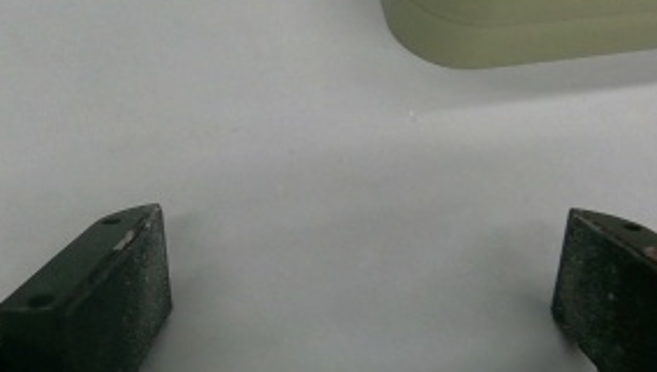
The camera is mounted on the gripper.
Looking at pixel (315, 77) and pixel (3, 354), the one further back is pixel (315, 77).
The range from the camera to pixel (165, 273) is 0.095 m.
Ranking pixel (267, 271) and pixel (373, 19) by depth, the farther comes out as pixel (373, 19).
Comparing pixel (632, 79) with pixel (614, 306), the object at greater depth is pixel (632, 79).
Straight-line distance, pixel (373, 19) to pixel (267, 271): 0.079 m.
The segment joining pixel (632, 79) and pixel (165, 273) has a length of 0.125 m.
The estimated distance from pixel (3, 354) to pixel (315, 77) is 0.095 m.
